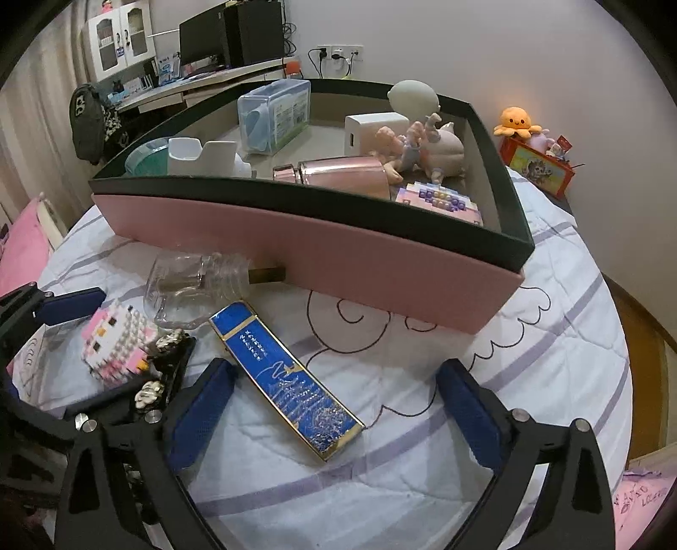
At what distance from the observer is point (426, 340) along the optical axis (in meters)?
0.111

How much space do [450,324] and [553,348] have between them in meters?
0.068

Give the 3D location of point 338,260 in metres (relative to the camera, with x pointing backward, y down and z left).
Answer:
(-0.103, -0.012, -0.002)

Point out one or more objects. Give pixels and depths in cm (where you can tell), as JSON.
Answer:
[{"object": "white charger", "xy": [363, 133], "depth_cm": 16.4}, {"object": "orange plush", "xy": [516, 120], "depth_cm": 65.2}, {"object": "monitor", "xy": [203, 40]}, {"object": "pink bottle", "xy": [342, 175], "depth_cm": 10.6}]

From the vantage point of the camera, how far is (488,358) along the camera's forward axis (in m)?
0.103

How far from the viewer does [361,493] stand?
0.244 ft

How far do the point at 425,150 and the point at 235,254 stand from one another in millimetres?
147

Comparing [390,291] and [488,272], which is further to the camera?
[390,291]

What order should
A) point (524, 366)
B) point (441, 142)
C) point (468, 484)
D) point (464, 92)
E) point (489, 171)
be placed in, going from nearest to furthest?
point (468, 484) < point (524, 366) < point (489, 171) < point (441, 142) < point (464, 92)

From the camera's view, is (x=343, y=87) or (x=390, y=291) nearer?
(x=390, y=291)

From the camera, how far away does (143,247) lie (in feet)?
0.487

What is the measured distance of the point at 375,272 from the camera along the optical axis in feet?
0.331

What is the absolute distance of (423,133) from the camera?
0.155 metres

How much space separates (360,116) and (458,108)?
121 millimetres

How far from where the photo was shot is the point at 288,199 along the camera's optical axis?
0.088 m

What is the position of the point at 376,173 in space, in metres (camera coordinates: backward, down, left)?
(-0.108, -0.053, -0.019)

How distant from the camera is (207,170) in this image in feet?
0.392

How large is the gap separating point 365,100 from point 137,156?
0.736ft
